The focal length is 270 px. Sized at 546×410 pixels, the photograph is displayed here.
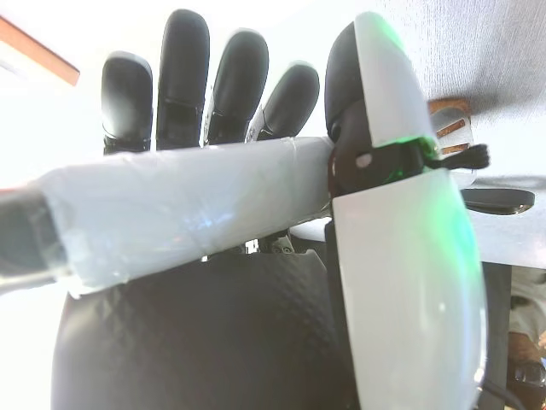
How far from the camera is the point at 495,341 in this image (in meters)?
0.909

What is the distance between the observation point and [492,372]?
882mm

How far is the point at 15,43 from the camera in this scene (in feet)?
0.583

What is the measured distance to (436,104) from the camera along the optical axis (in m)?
0.172

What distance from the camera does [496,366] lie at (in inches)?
34.95
